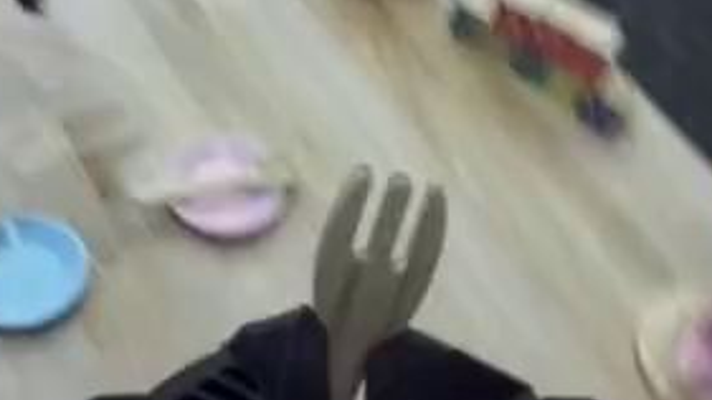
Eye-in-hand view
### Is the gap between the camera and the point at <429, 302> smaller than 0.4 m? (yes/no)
no

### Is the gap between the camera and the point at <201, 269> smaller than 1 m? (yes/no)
yes

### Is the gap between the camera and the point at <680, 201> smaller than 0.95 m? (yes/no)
yes

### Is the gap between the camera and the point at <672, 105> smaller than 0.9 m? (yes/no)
no

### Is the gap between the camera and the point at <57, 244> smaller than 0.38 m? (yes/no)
no

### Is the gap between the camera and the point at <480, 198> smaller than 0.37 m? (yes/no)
no

